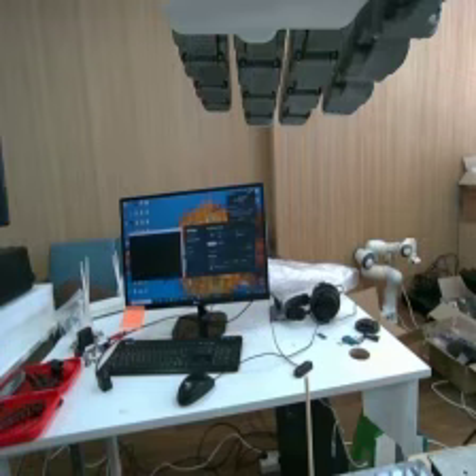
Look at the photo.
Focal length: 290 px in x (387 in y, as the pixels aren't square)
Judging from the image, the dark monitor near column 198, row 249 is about fifty-four centimetres long.
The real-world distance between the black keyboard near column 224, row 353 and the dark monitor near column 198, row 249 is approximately thirty-one centimetres.
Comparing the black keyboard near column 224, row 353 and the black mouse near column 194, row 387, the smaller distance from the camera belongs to the black mouse.
